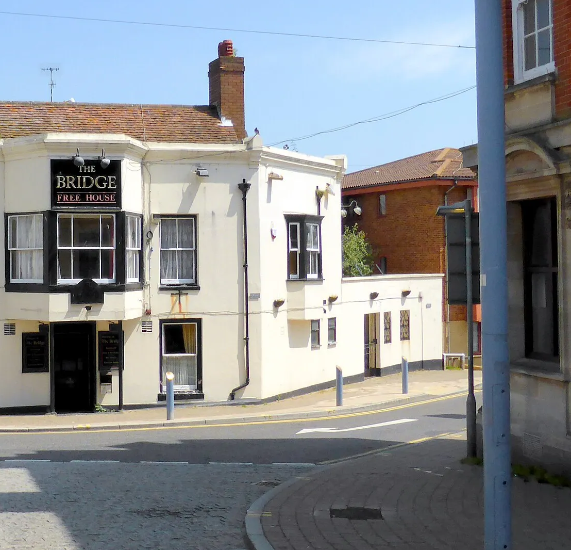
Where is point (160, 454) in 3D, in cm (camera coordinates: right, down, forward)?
(-220, 314, 1717)

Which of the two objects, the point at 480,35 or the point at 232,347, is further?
the point at 232,347

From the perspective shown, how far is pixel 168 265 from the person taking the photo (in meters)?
25.8

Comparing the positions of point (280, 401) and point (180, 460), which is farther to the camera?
point (280, 401)

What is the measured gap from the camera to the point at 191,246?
85.0ft

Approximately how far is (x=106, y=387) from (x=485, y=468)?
18.4 meters

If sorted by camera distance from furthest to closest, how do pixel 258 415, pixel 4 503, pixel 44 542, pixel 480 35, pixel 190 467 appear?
pixel 258 415 > pixel 190 467 > pixel 4 503 > pixel 44 542 > pixel 480 35

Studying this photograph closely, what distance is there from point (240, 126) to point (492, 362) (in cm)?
2126

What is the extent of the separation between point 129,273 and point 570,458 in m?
14.6

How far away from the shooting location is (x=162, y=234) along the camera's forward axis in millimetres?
25739

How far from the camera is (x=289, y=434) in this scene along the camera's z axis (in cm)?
2020

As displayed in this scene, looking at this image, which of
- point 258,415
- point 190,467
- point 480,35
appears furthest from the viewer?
point 258,415

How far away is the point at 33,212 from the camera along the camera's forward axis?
79.0 feet

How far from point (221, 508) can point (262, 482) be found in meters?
2.09

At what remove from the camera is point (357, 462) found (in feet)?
50.2

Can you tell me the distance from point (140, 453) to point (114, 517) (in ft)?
20.5

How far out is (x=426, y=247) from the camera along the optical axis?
132 feet

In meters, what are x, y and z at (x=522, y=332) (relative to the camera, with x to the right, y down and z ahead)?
(3.16, 0.76, 13.43)

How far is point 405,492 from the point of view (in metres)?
12.2

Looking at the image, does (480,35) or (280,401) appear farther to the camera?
(280,401)

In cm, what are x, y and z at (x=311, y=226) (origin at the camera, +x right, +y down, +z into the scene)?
(73, -139, 2830)

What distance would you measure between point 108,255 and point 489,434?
1750 cm

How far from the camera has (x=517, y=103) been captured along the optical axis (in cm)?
1307
